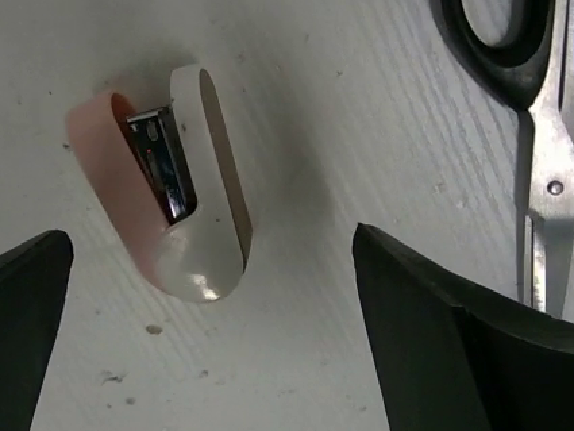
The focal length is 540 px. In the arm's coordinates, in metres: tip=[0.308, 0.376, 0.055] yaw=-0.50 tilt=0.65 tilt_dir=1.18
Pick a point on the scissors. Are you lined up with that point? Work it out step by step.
Scissors: at (565, 60)
Going straight down, the gripper lands at: (210, 240)
Error right in the picture ~ 0.097 m
Error up in the picture ~ 0.048 m
Picture right, in the arm's axes = (cos(yaw), sin(yaw)) = (cos(-0.50), sin(-0.50)) = (0.878, -0.479)
Picture up, in the arm's axes = (-sin(yaw), cos(yaw)) = (0.479, 0.878)
Move = error right * picture right + error up * picture up = 0.097 * (0.878, -0.479) + 0.048 * (0.479, 0.878) = (0.108, -0.004) m
Goal = tip + move = (0.308, 0.376) + (0.108, -0.004) = (0.416, 0.372) m
Length of the move = sqrt(0.108**2 + (-0.004)**2) = 0.108 m
Lined up (within 0.02 m)? 0.108 >= 0.02, so no
